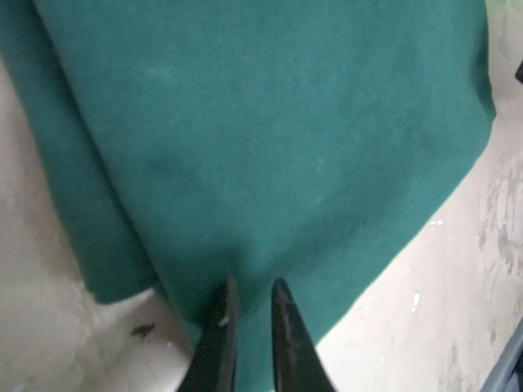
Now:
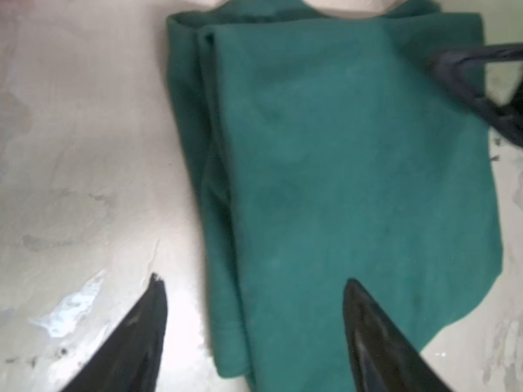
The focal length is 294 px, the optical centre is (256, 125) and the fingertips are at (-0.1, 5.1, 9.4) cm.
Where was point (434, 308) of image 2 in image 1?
[448, 150]
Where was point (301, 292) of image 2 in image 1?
[232, 137]
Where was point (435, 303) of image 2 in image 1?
[448, 144]
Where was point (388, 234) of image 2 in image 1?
[367, 48]
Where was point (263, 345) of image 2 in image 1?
[166, 229]
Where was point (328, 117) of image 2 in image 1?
out of view
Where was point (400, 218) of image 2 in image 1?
[385, 21]
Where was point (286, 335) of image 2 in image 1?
[212, 210]
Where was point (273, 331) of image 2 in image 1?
[183, 205]
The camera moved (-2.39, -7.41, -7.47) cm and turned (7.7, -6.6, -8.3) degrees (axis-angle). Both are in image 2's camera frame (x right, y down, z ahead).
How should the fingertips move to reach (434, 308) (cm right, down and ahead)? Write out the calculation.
Same point in image 1: (448, 150)
Lens distortion: small, but non-square pixels can throw off triangulation
Depth by eye ~ 21.4 cm
Right of the camera ~ 13.0 cm
Down from the camera ~ 12.5 cm
Offset = (right, down, depth) - fingertips = (13.0, 12.5, 21.4) - (-0.1, 5.1, 9.4) = (13.1, 7.4, 12.0) cm
Would the fingertips close on that exact spot? no
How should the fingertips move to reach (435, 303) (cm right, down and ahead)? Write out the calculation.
Same point in image 1: (448, 144)
Lens distortion: small, but non-square pixels can throw off triangulation
Depth by eye ~ 21.5 cm
Right of the camera ~ 13.1 cm
Down from the camera ~ 12.2 cm
Offset = (right, down, depth) - fingertips = (13.1, 12.2, 21.5) - (-0.1, 5.1, 9.4) = (13.2, 7.1, 12.1) cm
Would the fingertips close on that exact spot? no
